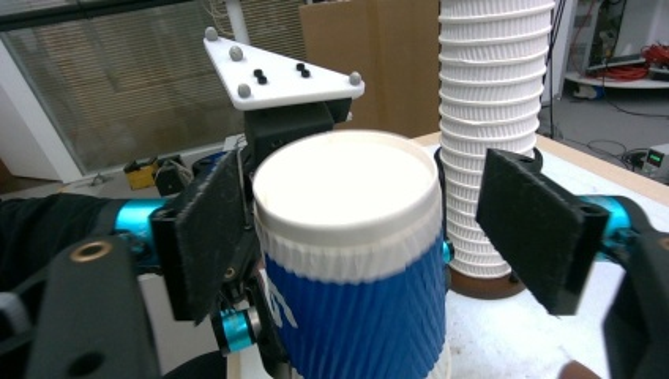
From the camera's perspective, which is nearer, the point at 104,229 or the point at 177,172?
the point at 104,229

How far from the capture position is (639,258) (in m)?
0.063

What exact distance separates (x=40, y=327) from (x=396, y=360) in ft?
0.250

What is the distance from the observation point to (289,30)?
2262mm

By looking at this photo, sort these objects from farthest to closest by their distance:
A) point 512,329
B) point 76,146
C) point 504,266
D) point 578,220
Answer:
point 76,146, point 504,266, point 512,329, point 578,220

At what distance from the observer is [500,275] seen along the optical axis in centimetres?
33.0

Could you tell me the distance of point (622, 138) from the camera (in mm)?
1884

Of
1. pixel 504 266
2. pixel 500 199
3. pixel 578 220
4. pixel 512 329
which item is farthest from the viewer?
pixel 504 266

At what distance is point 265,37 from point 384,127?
1.011m

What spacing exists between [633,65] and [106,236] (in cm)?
307.5

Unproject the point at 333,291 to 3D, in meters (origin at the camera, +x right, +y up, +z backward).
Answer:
(0.000, -0.025, -0.083)

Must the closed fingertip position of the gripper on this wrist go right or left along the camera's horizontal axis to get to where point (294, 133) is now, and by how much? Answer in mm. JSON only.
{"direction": "left", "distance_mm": 28}

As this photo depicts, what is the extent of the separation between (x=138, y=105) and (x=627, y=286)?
2753 mm

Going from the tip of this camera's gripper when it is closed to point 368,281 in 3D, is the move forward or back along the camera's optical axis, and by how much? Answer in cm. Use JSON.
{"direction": "back", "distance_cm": 3.1}

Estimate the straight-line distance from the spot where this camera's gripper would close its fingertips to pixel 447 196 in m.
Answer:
0.223

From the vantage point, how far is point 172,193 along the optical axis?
2058 millimetres

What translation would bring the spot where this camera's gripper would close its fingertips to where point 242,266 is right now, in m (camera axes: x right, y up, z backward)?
(-0.051, -0.029, -0.043)

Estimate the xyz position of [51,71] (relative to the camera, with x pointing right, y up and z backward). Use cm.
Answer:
(-178.3, 73.5, -213.9)

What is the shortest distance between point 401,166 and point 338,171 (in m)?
0.018

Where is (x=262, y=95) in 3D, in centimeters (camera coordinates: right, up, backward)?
(-3.1, 4.1, -14.9)

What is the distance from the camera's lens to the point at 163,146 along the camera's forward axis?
2.518 m

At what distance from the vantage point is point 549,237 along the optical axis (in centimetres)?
8.0

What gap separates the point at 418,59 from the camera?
1848 mm

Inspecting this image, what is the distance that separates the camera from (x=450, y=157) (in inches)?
11.69

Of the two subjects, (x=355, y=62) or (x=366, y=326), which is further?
(x=355, y=62)

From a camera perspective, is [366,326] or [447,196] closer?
[366,326]

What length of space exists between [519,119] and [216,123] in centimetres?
254.8
